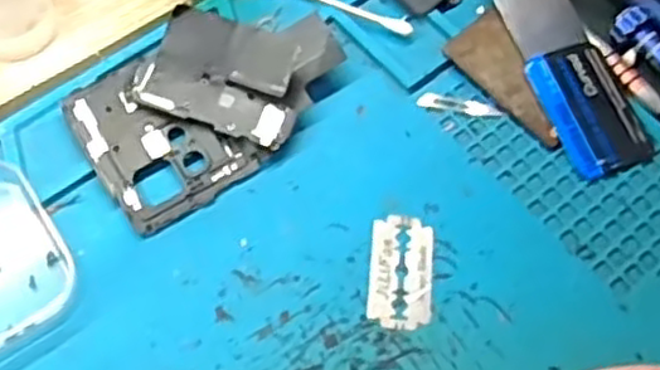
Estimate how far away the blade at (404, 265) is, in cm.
31.1
